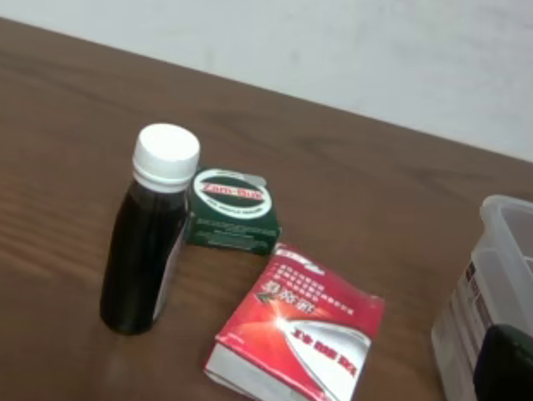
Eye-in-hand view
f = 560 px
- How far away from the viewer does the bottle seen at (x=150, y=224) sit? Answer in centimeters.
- Depth: 26.4 centimeters.
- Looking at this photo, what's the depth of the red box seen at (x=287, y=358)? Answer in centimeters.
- Close to 26.8 centimeters.
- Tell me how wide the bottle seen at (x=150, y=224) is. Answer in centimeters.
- The bottle seen at (x=150, y=224): about 3.6 centimeters.
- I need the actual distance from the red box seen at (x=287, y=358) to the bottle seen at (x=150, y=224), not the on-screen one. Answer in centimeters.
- Just about 9.3 centimeters.
